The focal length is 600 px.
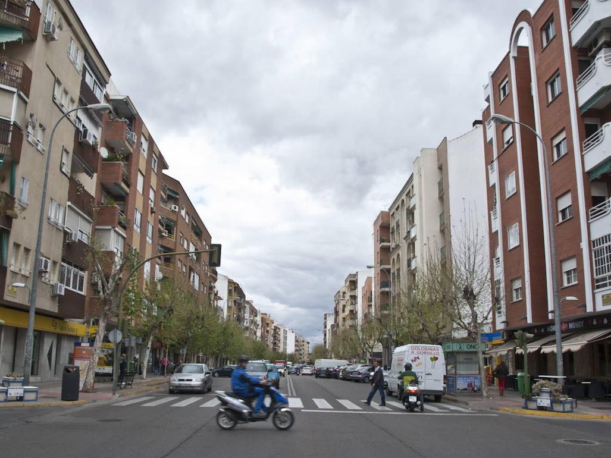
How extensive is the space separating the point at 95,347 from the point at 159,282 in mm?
20829

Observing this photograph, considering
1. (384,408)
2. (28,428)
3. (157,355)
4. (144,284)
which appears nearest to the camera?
(28,428)

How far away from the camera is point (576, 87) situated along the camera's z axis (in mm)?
26992

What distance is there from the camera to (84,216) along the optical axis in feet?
113

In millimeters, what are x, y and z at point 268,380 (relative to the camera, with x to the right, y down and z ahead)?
(-821, 3323, 13141)

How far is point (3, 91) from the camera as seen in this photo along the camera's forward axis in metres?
24.6

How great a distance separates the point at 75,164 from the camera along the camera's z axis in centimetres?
3315

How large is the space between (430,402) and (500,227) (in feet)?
46.8

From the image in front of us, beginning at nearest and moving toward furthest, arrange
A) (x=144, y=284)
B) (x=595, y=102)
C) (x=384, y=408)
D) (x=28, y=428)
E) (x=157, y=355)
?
(x=28, y=428)
(x=384, y=408)
(x=595, y=102)
(x=144, y=284)
(x=157, y=355)

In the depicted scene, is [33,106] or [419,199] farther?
[419,199]

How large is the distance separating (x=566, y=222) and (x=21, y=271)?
2475 cm

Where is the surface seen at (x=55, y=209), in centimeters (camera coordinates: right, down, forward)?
(-1269, -101, 3027)

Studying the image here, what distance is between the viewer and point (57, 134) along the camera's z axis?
30.2m

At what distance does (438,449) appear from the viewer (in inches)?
419

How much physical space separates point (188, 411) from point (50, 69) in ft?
64.4

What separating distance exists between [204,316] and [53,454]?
152 feet

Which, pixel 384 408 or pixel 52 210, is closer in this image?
pixel 384 408

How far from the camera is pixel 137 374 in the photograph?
1875 inches

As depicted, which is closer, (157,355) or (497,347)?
(497,347)

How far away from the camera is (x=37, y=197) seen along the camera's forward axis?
2778cm

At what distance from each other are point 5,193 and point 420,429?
62.7 ft

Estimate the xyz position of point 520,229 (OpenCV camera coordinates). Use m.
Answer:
(11.84, 0.05, 33.50)

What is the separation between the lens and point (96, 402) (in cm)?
2034
